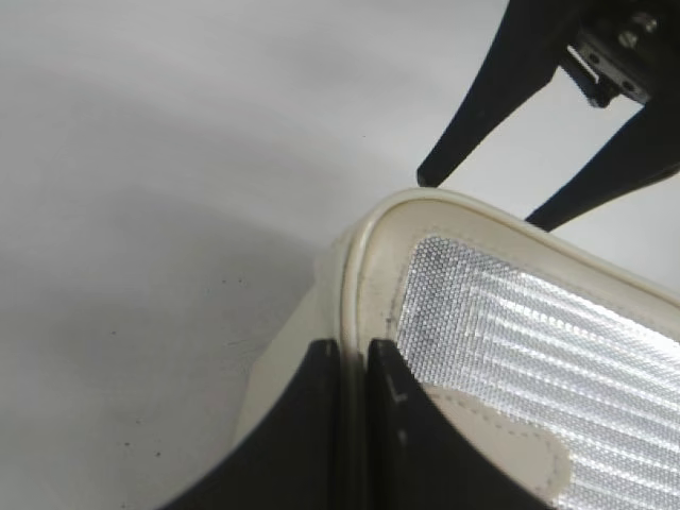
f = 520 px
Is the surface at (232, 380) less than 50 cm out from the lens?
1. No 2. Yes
2
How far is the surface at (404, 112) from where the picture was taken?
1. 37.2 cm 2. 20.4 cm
1
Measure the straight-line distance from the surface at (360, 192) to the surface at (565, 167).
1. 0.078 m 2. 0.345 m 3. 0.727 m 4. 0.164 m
4
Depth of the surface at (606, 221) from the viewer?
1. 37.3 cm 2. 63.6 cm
1
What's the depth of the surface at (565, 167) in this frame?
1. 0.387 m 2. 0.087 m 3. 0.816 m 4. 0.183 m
1
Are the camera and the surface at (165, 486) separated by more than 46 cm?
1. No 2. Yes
1
